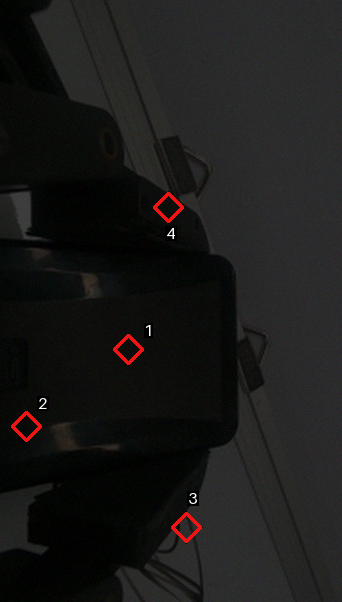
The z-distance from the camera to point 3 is 13.1 centimeters.
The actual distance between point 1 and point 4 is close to 2.9 centimeters.
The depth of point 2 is 6.8 centimeters.
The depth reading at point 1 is 7.8 centimeters.
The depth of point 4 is 7.9 centimeters.
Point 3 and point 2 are 8.9 centimeters apart.
